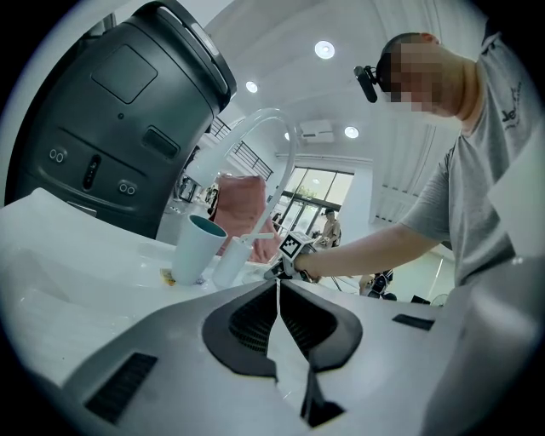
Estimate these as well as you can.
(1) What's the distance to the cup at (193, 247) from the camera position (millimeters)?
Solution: 189
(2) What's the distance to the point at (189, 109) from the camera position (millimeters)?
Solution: 294
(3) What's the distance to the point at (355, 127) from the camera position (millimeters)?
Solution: 3523
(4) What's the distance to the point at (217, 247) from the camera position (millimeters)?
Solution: 212
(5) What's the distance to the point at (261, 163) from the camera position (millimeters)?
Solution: 6963
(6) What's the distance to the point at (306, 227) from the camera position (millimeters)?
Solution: 5653
